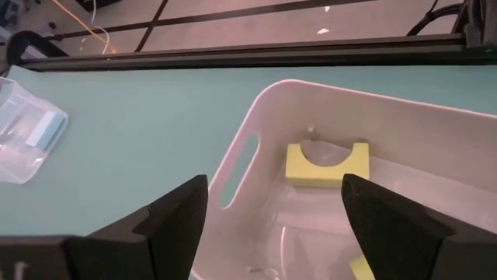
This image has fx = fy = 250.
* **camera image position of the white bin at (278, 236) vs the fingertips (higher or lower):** Lower
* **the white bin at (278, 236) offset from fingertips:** Right 0.014 metres / down 0.094 metres / forward 0.075 metres
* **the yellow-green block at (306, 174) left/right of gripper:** Right
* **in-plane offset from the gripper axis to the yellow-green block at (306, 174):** Right 0.033 metres / down 0.035 metres
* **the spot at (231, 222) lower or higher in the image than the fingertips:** Lower
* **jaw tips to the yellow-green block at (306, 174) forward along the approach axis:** 0.075 metres
